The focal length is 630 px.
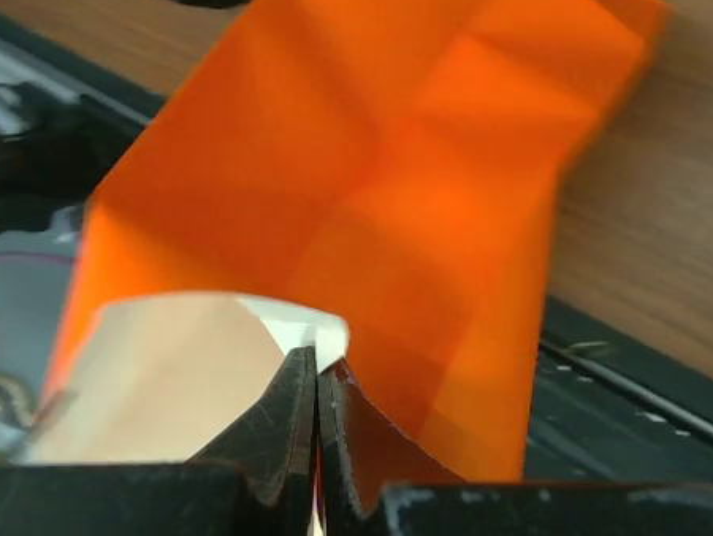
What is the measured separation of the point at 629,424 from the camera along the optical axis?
14.92 inches

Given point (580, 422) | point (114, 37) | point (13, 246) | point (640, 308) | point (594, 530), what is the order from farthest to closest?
point (13, 246)
point (114, 37)
point (580, 422)
point (640, 308)
point (594, 530)

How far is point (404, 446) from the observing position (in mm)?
87

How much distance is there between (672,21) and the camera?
29.7 centimetres

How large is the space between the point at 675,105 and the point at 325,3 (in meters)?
0.18

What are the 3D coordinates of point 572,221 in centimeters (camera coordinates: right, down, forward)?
(12.0, -2.6, 35.4)

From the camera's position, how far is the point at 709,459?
1.194 feet

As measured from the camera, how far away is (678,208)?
1.065ft

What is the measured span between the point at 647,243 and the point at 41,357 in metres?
0.66

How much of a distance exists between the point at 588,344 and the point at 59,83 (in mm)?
466

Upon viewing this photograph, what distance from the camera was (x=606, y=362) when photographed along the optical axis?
375mm

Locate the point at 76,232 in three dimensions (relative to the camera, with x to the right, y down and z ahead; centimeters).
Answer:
(-26.5, -3.4, 57.6)

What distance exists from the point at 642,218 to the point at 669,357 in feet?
0.27

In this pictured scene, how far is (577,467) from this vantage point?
15.91 inches

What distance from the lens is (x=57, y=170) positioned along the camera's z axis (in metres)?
0.47

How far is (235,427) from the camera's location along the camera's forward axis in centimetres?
9.1

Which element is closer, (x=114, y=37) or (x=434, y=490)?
(x=434, y=490)

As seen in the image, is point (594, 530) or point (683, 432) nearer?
point (594, 530)

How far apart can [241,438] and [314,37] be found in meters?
0.21

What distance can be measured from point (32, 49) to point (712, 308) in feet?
1.81

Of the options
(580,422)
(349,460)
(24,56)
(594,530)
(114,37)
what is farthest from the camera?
(24,56)

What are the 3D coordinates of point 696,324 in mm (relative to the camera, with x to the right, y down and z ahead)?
(182, 30, 342)

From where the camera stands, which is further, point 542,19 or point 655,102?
point 655,102
